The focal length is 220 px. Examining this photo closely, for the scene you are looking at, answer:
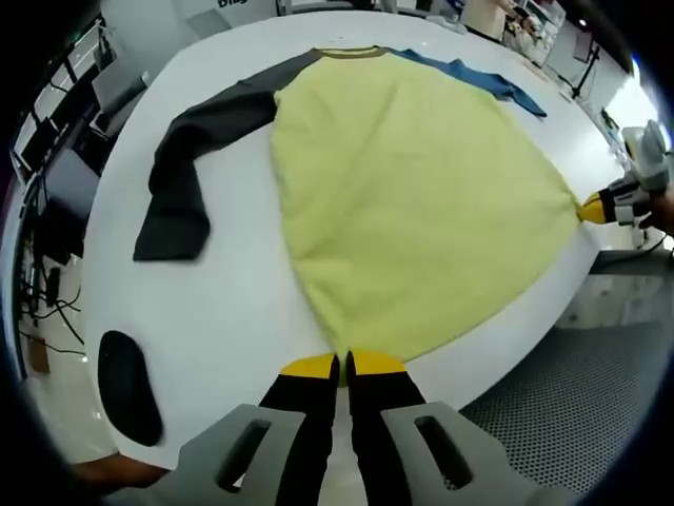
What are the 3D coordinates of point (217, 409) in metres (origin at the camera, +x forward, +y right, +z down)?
(0.107, -0.085, 0.107)

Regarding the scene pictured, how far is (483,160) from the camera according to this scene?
0.18 meters

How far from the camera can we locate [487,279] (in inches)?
5.29

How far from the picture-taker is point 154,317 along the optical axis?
125 mm

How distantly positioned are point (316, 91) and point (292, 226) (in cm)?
18.0

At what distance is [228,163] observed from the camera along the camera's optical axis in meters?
0.17

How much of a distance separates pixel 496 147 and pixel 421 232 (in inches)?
6.92

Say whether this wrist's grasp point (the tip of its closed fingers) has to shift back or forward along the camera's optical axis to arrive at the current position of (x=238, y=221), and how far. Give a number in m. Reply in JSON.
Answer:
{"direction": "forward", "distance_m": 0.029}

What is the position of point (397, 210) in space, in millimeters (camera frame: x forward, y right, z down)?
(148, 38, -29)

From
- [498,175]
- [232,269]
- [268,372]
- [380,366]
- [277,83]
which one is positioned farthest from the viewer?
[277,83]

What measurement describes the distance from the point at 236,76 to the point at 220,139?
0.609 ft

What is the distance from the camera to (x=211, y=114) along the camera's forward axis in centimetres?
19.4

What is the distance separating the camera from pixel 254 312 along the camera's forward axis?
13.2 cm

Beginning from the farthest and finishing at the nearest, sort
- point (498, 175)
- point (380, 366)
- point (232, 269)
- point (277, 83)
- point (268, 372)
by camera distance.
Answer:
point (277, 83) > point (498, 175) > point (232, 269) > point (268, 372) > point (380, 366)

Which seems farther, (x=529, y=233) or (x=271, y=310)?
(x=529, y=233)

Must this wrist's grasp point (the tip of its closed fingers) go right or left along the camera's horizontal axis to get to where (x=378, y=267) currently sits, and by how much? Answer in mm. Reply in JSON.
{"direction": "right", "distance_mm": 25}

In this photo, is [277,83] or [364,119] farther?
[277,83]

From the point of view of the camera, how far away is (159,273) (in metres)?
0.14

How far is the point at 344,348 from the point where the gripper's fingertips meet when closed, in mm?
8

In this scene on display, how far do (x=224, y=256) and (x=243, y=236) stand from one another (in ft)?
0.07

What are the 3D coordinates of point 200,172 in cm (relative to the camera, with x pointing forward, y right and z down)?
(17.0, -13.3, -7.6)

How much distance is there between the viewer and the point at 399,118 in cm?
19.4

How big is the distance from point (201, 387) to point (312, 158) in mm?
193

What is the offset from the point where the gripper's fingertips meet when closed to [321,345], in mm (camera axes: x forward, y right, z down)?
(1, -9, 5)

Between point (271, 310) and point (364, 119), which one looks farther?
point (364, 119)

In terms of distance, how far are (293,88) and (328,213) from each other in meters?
0.19

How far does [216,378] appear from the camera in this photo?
11.5 centimetres
